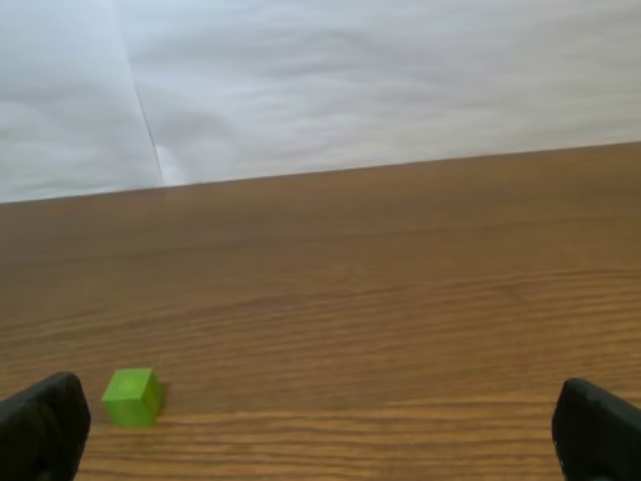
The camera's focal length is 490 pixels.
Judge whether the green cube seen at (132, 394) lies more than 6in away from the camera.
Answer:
Yes
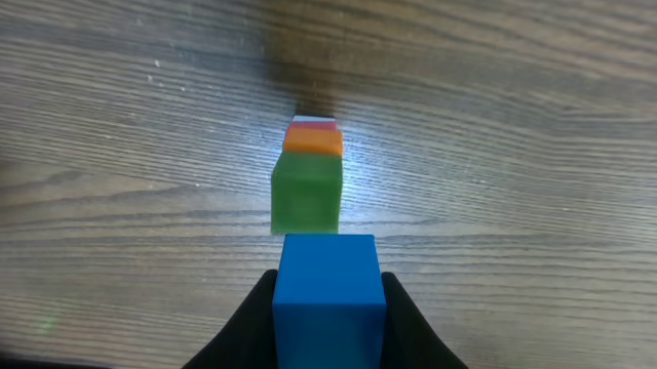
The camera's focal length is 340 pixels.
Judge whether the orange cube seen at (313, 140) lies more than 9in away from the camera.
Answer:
No
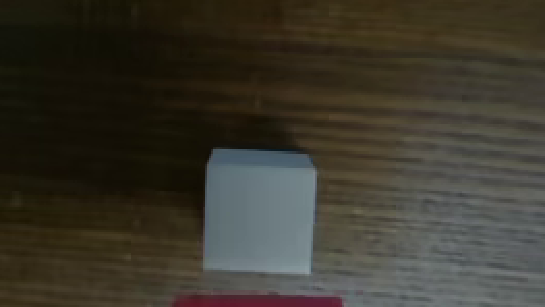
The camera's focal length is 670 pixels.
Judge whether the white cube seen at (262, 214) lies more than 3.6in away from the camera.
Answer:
Yes
